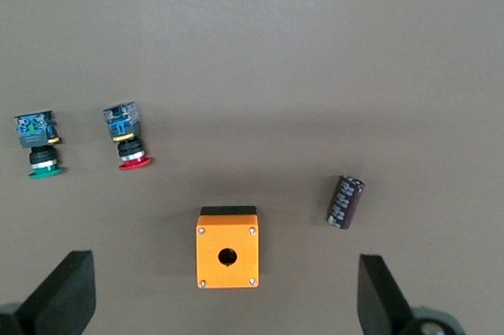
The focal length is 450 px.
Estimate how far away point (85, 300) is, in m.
0.144
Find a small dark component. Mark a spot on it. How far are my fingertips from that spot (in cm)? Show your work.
Where the fingertips would meet: pixel (230, 265), depth ~ 16.4 cm
Small dark component: pixel (348, 187), depth ~ 55.6 cm
Forward = object depth - fingertip depth = 55.6 - 16.4 = 39.2 cm
Right of the fingertips ~ 12.0 cm
Down from the fingertips ~ 4.7 cm
Straight-line distance = sqrt(forward**2 + right**2 + down**2) = sqrt(39.2**2 + 12.0**2 + 4.7**2) = 41.3 cm
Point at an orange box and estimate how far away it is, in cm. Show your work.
Pixel: (227, 230)
Edges: (227, 207), (227, 287)
Apparent span = 287 - 207 = 80 px
True span ~ 9.3 cm
Distance = focal length * true span / apparent span = 450 * 9.3 / 80 = 52.3 cm
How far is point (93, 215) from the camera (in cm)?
57.4
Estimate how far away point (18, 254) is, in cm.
57.7
